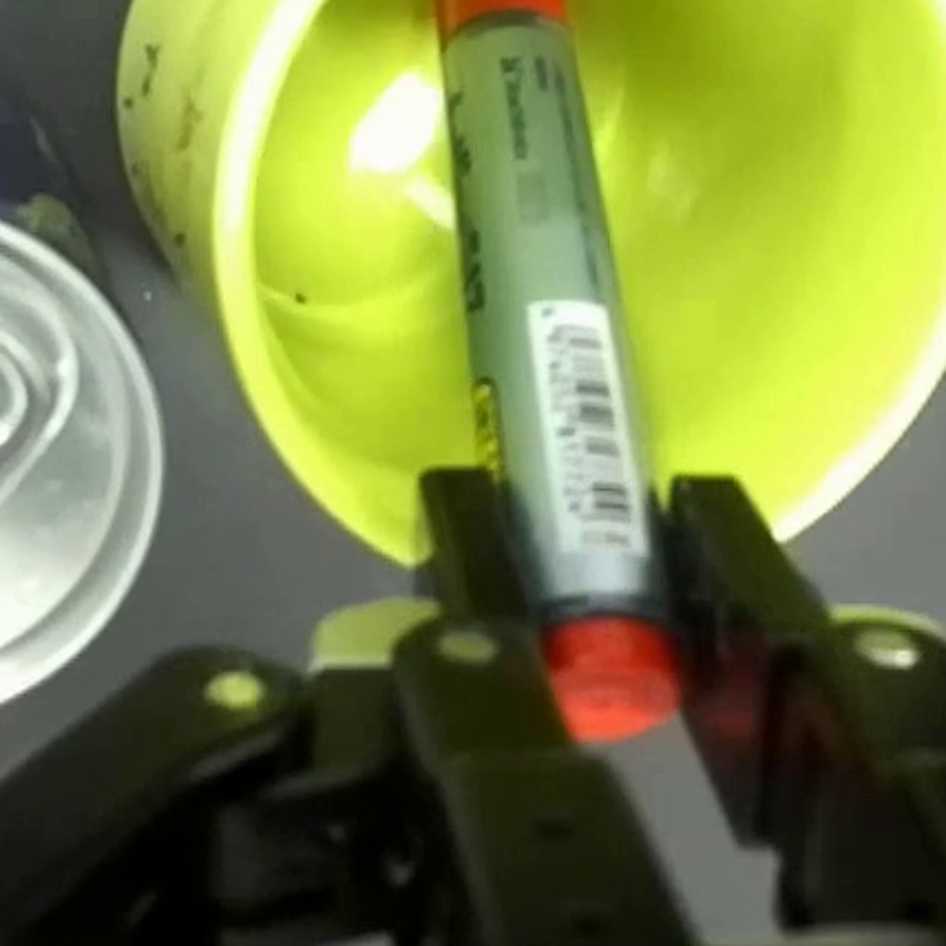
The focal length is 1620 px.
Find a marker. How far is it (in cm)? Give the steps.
Pixel: (551, 370)
Edges: (467, 317), (617, 290)
Size in the image = √((617 - 467)² + (317 - 290)²) = 152 px
Real size ≈ 1.6 cm
Depth = focal length × real size / size in the image = 1620 × 1.6 / 152 = 17.1 cm
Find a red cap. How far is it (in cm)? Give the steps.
Pixel: (611, 650)
Edges: (599, 617), (631, 734)
Size in the image = √((631 - 599)² + (734 - 617)²) = 121 px
Real size ≈ 1.2 cm
Depth = focal length × real size / size in the image = 1620 × 1.2 / 121 = 16.1 cm
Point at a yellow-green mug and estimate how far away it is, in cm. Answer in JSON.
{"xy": [787, 65], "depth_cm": 19.7}
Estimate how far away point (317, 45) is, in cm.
24.0
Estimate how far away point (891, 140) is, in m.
0.182
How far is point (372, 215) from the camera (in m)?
0.255
